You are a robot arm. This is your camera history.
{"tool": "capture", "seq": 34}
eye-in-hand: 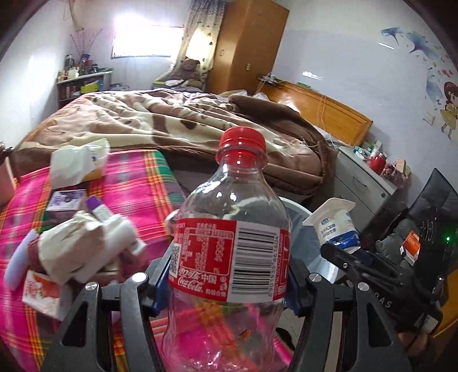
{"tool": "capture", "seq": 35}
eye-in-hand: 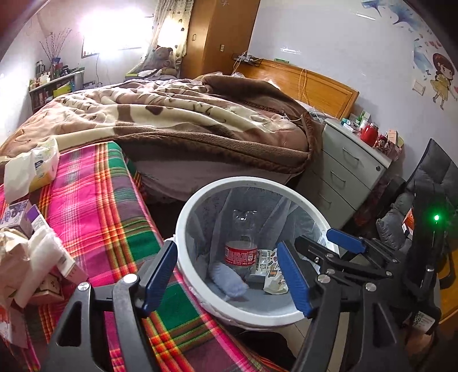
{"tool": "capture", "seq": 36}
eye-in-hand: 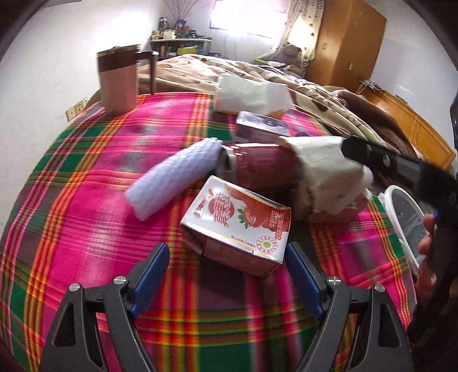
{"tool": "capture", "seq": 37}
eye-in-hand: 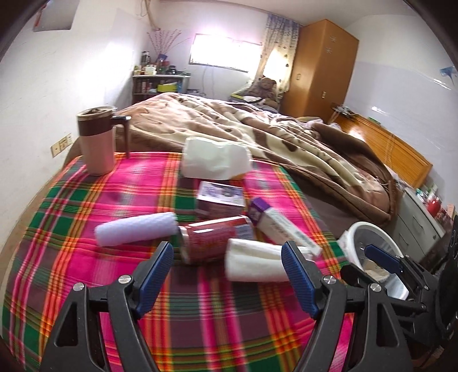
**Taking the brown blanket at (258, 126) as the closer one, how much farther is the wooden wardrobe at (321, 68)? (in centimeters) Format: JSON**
{"result_cm": 48.0}

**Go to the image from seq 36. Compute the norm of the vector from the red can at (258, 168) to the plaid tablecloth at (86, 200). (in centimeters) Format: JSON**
{"result_cm": 17.3}

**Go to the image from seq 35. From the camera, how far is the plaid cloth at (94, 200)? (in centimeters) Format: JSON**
{"result_cm": 20.9}

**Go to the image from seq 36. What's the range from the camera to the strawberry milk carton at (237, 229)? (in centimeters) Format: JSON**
{"result_cm": 11.5}

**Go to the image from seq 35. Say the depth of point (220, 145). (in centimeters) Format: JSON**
{"result_cm": 50.6}

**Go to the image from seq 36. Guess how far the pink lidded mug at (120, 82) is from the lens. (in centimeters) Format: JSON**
{"result_cm": 21.9}

